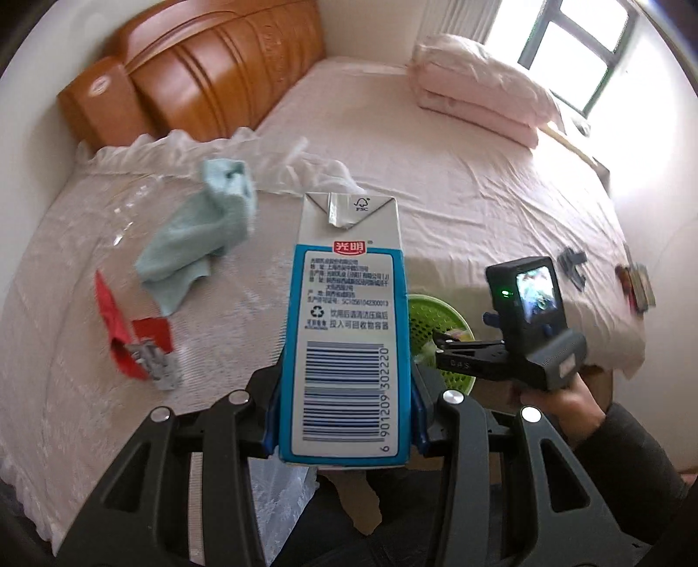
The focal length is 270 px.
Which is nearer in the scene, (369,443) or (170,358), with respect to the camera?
(369,443)

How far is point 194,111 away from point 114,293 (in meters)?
0.53

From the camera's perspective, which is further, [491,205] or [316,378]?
[491,205]

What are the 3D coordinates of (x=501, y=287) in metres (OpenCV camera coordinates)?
(0.133, 0.002, 0.199)

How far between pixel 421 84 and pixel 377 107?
245mm

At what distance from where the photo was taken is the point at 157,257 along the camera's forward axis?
211 mm

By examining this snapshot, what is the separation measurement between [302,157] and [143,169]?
0.842 feet

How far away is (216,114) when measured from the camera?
573 mm

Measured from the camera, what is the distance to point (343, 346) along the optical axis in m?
0.08

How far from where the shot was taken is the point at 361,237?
0.326 ft

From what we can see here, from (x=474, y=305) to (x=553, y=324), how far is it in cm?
46.4

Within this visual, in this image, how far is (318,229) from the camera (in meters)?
0.10

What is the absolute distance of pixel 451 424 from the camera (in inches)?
2.68

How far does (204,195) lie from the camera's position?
23.9 centimetres

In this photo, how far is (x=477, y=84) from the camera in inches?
30.46

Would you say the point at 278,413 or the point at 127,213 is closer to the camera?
the point at 278,413

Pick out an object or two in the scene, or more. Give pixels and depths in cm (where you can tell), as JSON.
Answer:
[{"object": "dark clip", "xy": [574, 266], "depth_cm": 65.6}, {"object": "crumpled white plastic bag", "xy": [314, 170], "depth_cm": 29.7}, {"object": "green perforated basket", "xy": [454, 314], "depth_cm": 54.8}, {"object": "light blue cloth", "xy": [201, 236], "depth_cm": 21.8}, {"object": "wooden headboard", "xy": [210, 66]}]

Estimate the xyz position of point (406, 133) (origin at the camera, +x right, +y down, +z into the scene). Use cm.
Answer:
(23.3, -56.4, 87.1)
